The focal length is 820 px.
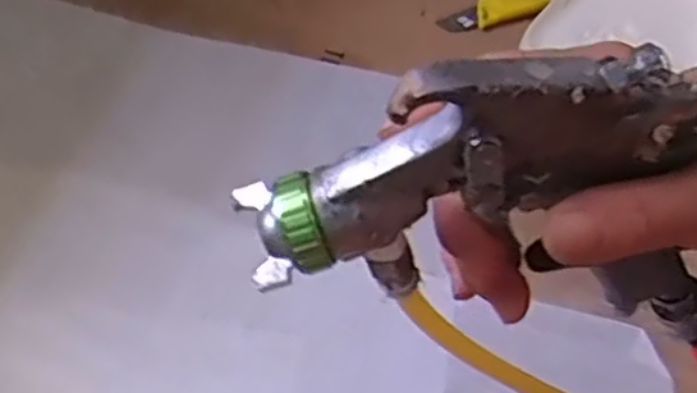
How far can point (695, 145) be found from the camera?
24.2 cm

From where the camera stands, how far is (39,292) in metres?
0.641

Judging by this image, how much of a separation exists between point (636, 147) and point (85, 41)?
60.7 cm

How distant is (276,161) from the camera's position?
71.3 cm

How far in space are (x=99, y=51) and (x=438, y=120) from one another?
0.573 m

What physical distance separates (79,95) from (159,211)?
131 mm

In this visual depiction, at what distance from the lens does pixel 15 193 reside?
0.683 meters

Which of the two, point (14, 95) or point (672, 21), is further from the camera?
point (672, 21)

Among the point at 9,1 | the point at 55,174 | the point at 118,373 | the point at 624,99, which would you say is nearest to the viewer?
the point at 624,99

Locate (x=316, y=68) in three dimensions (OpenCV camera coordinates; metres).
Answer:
(-0.030, -0.121, 0.766)

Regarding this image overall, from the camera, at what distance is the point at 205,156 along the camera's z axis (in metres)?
0.711

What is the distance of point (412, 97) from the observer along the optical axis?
0.678ft

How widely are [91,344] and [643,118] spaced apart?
0.502 m

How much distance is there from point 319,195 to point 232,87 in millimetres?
517

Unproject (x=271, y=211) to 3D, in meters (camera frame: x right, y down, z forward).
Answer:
(-0.023, 0.004, 0.242)

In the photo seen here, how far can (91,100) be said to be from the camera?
2.343ft

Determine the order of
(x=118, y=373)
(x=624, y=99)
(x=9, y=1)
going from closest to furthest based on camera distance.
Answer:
1. (x=624, y=99)
2. (x=118, y=373)
3. (x=9, y=1)

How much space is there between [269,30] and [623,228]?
631 millimetres

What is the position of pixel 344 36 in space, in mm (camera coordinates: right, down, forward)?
(-4, -160, 812)

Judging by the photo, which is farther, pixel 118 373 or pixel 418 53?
pixel 418 53

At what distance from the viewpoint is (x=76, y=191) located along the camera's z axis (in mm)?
691

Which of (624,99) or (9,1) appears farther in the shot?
(9,1)

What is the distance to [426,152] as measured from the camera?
224mm
